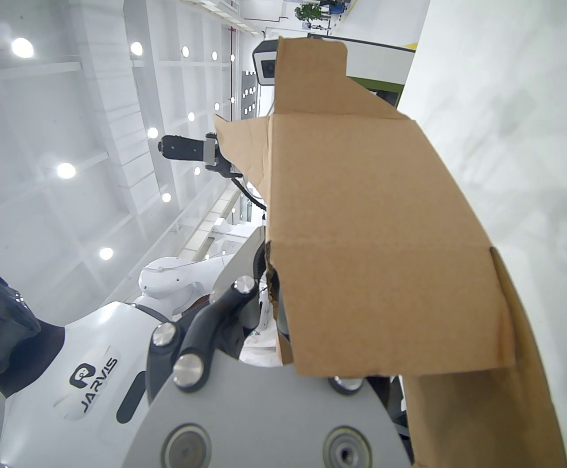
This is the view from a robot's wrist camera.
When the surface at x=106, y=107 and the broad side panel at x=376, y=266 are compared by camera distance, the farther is the surface at x=106, y=107.
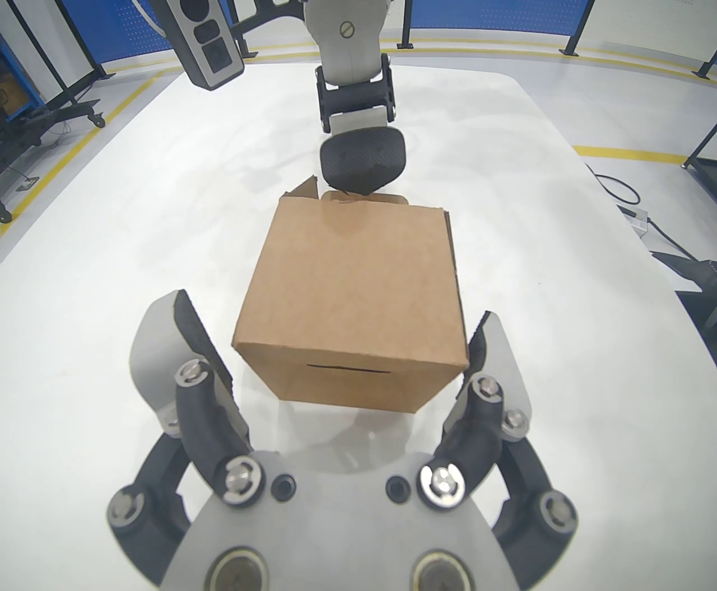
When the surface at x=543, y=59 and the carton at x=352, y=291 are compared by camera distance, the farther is the surface at x=543, y=59.
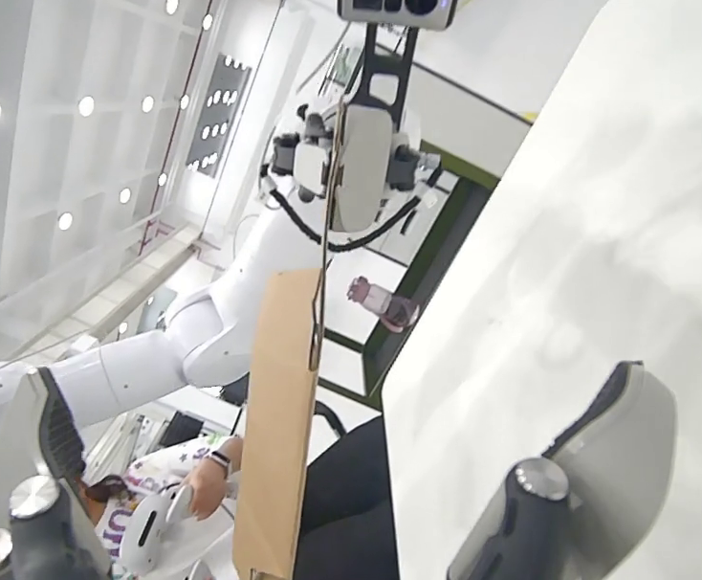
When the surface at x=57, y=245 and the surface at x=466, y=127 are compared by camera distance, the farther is the surface at x=57, y=245.
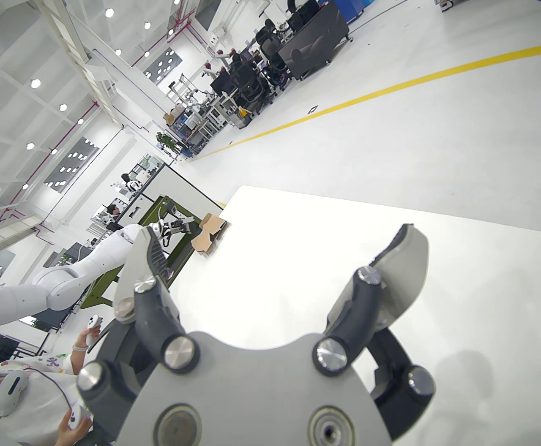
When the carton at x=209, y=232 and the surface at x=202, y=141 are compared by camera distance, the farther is the surface at x=202, y=141.
